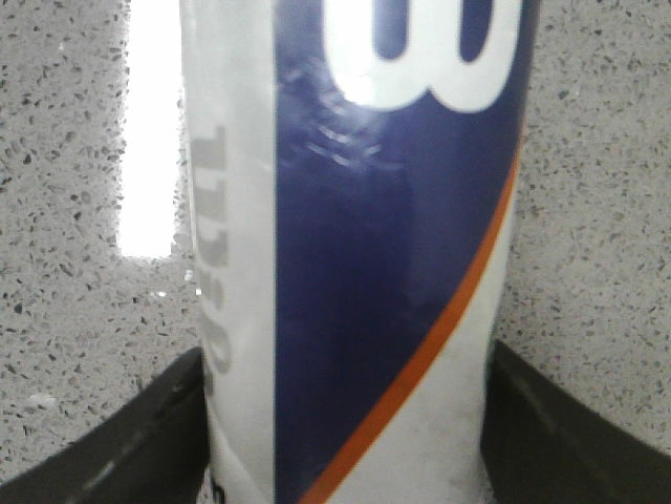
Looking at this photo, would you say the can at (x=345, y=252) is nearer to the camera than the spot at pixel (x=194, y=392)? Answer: Yes.
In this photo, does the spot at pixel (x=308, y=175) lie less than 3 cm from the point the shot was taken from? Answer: No.
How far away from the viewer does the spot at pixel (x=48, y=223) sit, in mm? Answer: Approx. 156 mm.
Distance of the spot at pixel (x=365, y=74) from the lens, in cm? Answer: Approx. 6.7 cm.
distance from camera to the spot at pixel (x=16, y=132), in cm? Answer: Approx. 15.3 cm.
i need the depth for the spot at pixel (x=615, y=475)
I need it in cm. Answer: Approx. 6.5 cm.
